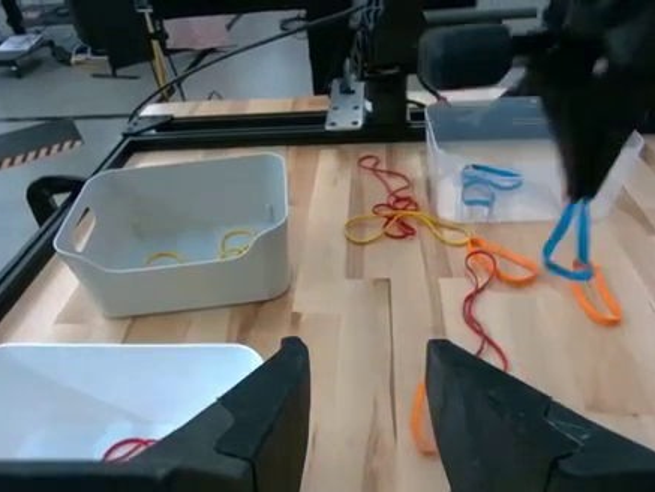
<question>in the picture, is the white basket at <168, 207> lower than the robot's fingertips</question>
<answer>no</answer>
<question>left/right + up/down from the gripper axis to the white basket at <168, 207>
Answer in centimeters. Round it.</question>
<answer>left: 18, down: 5</answer>
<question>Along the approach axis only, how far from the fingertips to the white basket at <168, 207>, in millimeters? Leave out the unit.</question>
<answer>408</answer>
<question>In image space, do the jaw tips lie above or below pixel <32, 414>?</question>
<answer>above</answer>
